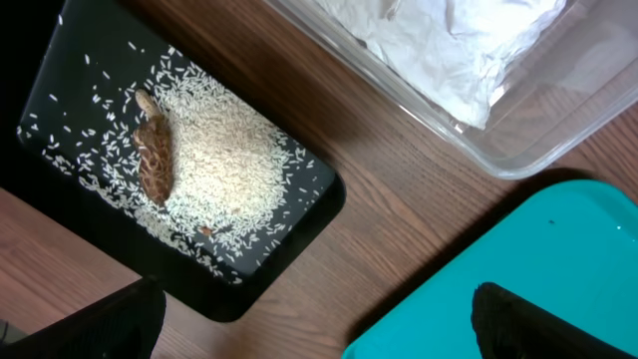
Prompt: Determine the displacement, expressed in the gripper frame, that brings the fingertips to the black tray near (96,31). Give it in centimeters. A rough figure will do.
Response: 17 left; 7 up; 20 forward

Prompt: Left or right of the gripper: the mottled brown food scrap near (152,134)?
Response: left

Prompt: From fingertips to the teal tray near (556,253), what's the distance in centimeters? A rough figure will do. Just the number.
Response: 28

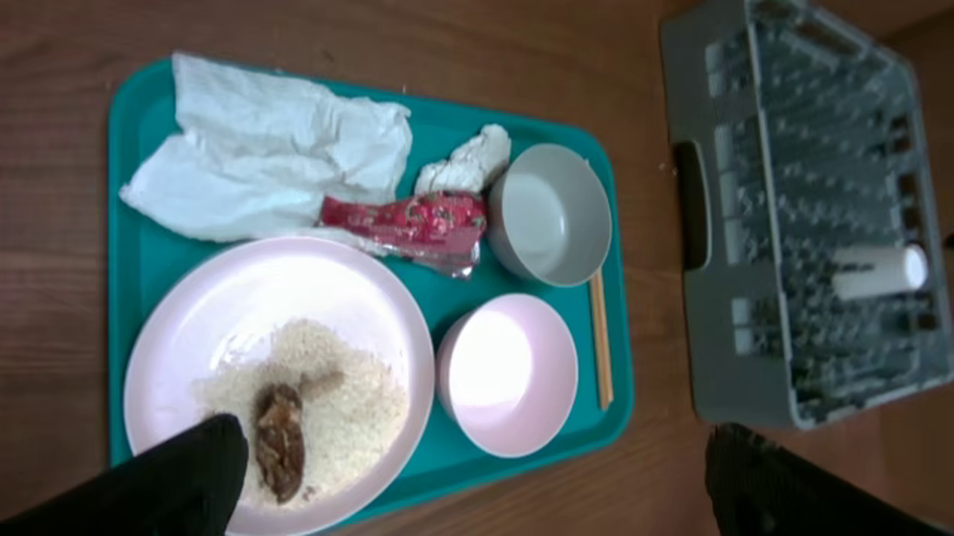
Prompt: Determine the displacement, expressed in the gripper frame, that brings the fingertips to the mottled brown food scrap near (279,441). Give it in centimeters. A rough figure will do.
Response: 12 left; 15 down; 14 forward

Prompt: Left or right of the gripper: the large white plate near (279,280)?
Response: left

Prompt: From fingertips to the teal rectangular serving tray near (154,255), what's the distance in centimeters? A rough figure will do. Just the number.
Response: 28

